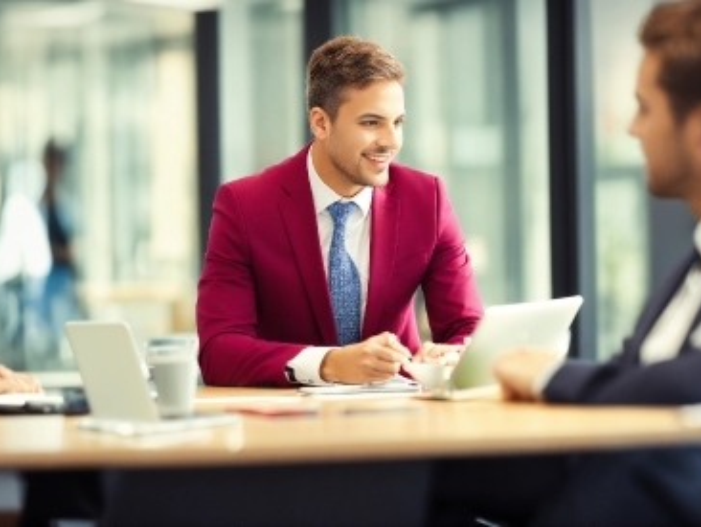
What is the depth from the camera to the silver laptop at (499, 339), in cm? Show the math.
Edges: (431, 391), (582, 298)
True size across the line of sight ≈ 32.4 cm
Apparent size = √((582 − 431)² + (391 − 298)²) = 177 px
Focal length ≈ 1430 px
Distance from the camera = focal length × true size / apparent size = 1430 × 32.4 / 177 = 261.8 cm
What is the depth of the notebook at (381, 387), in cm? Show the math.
Edges: (299, 388), (418, 385)
True size across the line of sight ≈ 24.3 cm
Apparent size = √((418 − 299)² + (388 − 385)²) = 119 px
Distance from the camera = focal length × true size / apparent size = 1430 × 24.3 / 119 = 292.0 cm
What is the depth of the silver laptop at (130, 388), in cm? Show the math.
Edges: (80, 420), (237, 420)
True size across the line of sight ≈ 23.8 cm
Apparent size = 237 − 80 = 157 px
Distance from the camera = focal length × true size / apparent size = 1430 × 23.8 / 157 = 216.8 cm
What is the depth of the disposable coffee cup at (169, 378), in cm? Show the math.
Edges: (169, 344), (179, 415)
True size across the line of sight ≈ 11.0 cm
Apparent size = √((179 − 169)² + (415 − 344)²) = 72 px
Distance from the camera = focal length × true size / apparent size = 1430 × 11.0 / 72 = 218.5 cm
